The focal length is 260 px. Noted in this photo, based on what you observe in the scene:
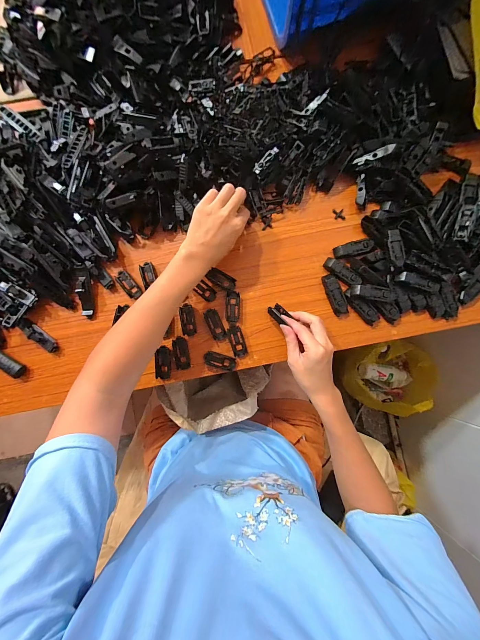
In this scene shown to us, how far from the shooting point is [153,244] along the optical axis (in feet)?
1.397

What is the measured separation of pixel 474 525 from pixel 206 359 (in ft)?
2.965

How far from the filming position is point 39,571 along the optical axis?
173 mm

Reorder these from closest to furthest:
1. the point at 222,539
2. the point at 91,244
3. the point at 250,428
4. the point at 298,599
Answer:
the point at 298,599 → the point at 222,539 → the point at 91,244 → the point at 250,428

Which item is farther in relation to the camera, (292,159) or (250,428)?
(250,428)

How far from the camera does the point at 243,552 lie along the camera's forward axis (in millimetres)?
249

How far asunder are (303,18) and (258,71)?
0.090 meters

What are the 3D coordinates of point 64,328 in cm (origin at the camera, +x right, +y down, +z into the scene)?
(-27.6, 1.3, 41.5)

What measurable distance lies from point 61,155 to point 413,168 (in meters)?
0.541

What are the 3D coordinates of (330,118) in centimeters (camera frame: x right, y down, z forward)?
(13.7, -30.4, 39.8)

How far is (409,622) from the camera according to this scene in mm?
206

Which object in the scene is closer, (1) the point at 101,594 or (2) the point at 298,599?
(1) the point at 101,594

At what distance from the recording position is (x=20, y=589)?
165 millimetres

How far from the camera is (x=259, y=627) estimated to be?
195mm

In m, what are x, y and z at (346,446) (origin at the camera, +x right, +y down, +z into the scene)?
(0.149, 0.177, 0.368)

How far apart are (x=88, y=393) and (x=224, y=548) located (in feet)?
0.644

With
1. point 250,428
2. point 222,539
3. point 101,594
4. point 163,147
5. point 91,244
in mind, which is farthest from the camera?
point 250,428

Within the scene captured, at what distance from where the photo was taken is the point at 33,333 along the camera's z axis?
402 mm

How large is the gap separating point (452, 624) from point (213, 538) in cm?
21.0

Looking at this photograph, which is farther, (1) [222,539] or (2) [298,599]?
(1) [222,539]

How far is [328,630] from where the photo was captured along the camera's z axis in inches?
7.68

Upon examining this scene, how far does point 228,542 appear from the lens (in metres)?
0.255

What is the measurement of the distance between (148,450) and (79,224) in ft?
1.529
